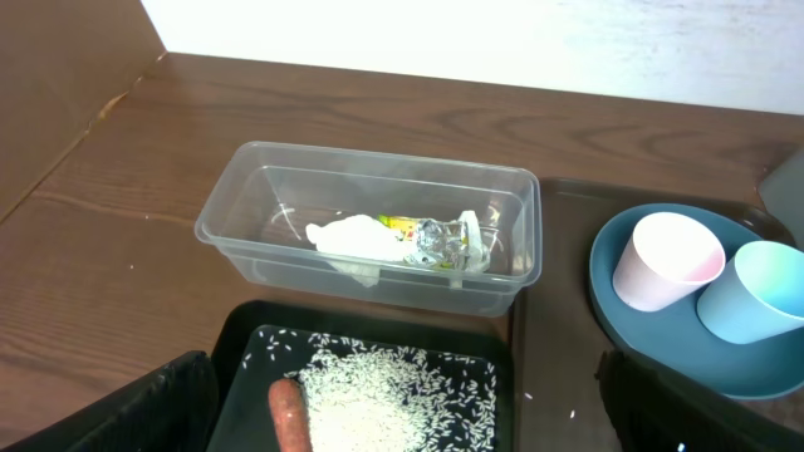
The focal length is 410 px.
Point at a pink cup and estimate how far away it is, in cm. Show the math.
Position in the image: (673, 255)
Opposite edges: (641, 220), (684, 296)
Apparent size = √((684 − 641)² + (296 − 220)²) = 87 px
Actual size ≈ 7.4 cm
Distance from the camera = focal length × actual size ÷ apparent size = 410 × 7.4 ÷ 87 = 34.9 cm
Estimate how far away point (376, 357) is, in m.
0.40
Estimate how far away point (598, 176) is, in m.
0.53
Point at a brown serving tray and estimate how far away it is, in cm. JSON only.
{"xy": [559, 340], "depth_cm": 40.3}
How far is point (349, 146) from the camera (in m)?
0.58
